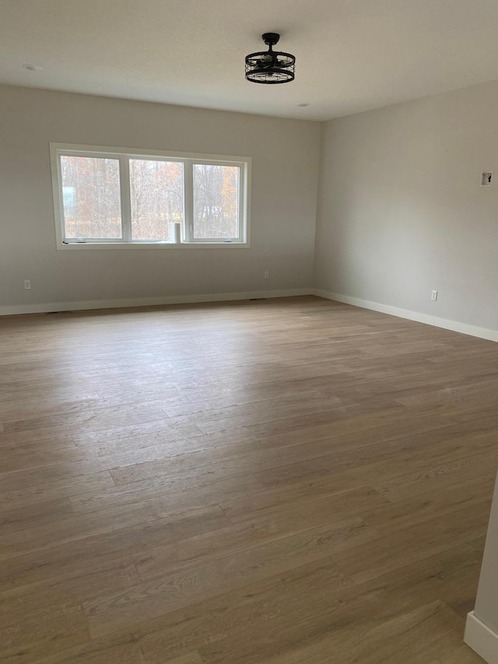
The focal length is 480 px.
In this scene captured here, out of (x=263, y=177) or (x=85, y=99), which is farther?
(x=263, y=177)

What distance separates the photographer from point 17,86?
548 centimetres

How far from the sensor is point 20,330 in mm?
5238

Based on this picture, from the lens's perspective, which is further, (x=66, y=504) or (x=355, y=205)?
(x=355, y=205)

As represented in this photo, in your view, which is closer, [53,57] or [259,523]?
[259,523]

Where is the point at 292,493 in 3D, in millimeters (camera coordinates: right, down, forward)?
(204, 750, 2225)

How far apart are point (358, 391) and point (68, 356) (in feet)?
8.39

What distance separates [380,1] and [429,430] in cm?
279

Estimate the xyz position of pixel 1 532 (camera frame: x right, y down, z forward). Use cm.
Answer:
(-99, 80, 193)

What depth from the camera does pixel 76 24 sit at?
363 cm

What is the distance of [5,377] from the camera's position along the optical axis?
375 centimetres

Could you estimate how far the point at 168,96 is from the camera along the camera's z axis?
19.1ft

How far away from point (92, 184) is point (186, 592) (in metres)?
5.71

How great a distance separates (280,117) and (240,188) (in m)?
1.17

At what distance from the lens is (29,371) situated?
12.8 feet

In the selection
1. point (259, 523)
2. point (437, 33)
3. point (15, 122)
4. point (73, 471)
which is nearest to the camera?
point (259, 523)

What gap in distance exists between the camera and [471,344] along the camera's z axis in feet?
16.3

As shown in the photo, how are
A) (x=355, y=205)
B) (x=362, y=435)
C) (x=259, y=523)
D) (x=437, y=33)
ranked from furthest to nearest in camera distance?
(x=355, y=205) > (x=437, y=33) > (x=362, y=435) > (x=259, y=523)

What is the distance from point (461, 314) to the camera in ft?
18.0

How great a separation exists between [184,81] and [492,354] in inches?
166

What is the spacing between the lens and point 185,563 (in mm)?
1768

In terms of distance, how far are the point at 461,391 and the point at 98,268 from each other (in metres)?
4.72

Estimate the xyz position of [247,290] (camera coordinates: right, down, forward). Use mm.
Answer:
(-18, -637, 7414)
